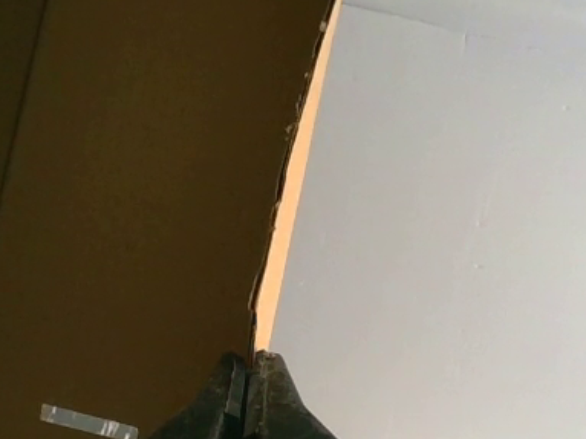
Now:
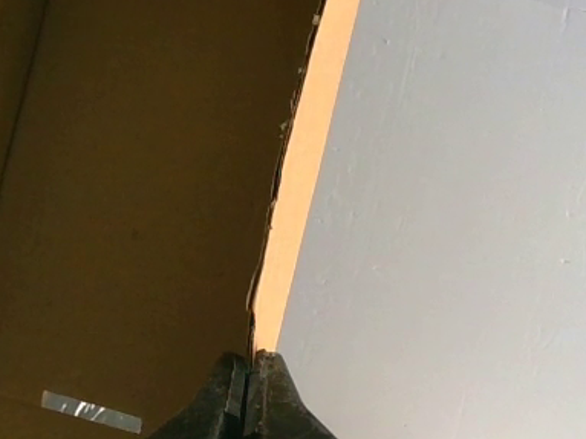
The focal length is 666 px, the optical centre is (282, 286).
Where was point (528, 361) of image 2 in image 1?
[452, 362]
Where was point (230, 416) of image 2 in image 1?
on the gripper
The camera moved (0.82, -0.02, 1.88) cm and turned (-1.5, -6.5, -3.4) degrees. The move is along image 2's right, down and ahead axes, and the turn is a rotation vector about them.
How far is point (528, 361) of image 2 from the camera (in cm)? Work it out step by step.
Match in image 1: (452, 362)
Lens distortion: small
Without the rotation = (452, 362) rotated by (1.5, 6.5, 3.4) degrees = (530, 359)
Parallax in x = 530 - 528 = 2 px, too small to triangulate
Depth by eye ≈ 60.2 cm
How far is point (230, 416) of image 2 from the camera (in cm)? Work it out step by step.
Match in image 1: it moves with the camera, so can't triangulate
Depth by eye ≈ 10.0 cm
